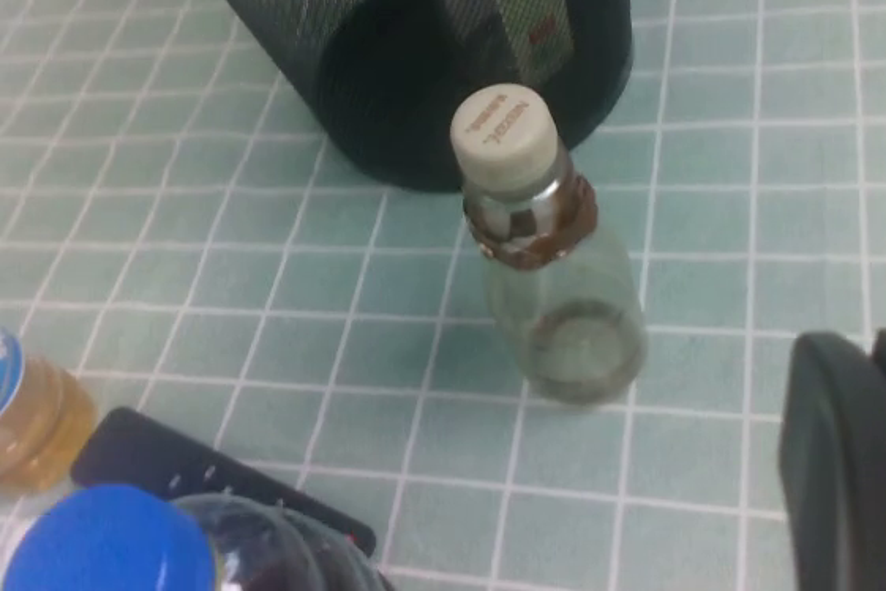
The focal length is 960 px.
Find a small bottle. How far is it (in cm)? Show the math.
Pixel: (545, 275)
Opposite edges: (485, 260), (605, 228)
Apparent span = √((605 - 485)² + (260 - 228)²) = 124 px
Real span ≈ 4.5 cm
Distance = focal length · real span / apparent span = 960 · 4.5 / 124 = 34.8 cm
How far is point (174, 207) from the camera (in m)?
0.581
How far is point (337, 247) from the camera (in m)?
0.521
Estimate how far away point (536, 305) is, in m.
0.346
